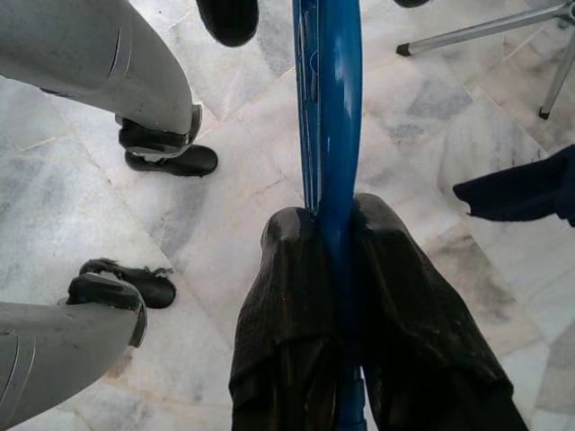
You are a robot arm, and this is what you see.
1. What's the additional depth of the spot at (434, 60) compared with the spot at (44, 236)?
8 in
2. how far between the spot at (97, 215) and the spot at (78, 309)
18 in
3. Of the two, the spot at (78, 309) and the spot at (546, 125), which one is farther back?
the spot at (546, 125)
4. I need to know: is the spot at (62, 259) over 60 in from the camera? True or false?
false
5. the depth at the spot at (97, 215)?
29 in
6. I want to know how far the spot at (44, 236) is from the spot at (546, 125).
49 in
